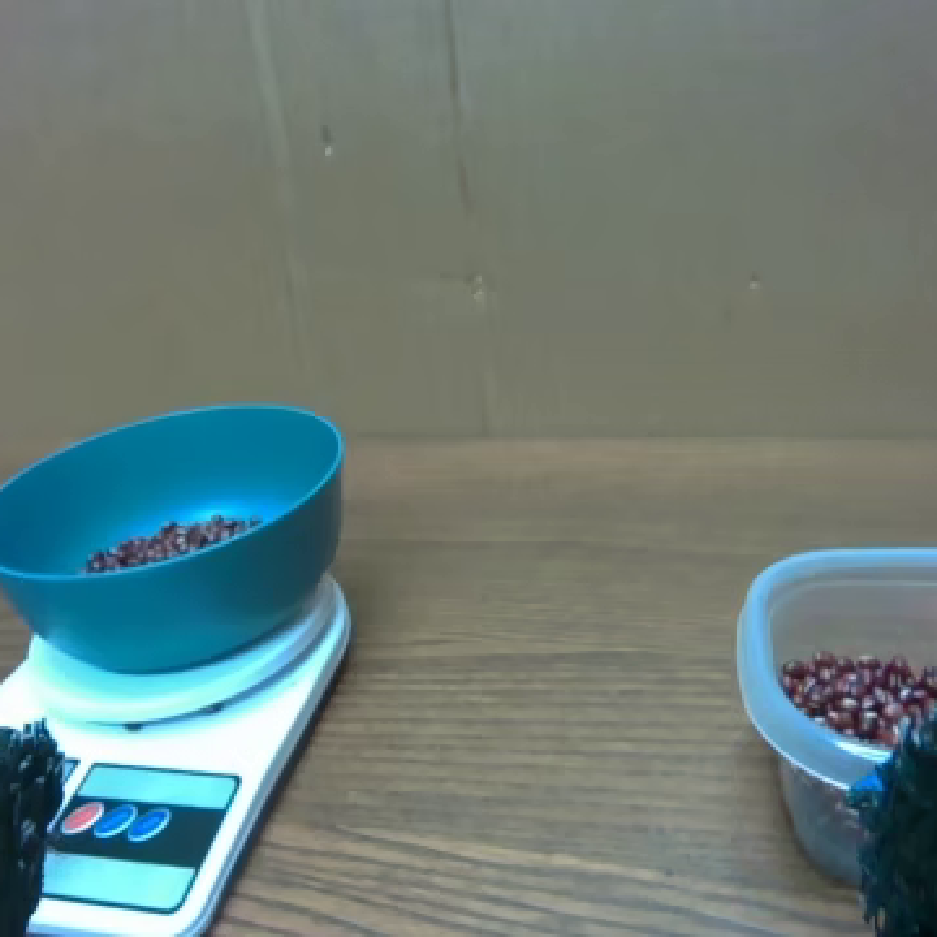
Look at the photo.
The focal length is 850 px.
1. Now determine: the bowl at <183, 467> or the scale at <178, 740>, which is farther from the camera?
bowl
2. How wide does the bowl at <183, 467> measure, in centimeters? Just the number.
13.6
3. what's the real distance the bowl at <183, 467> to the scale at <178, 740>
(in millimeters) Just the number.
167
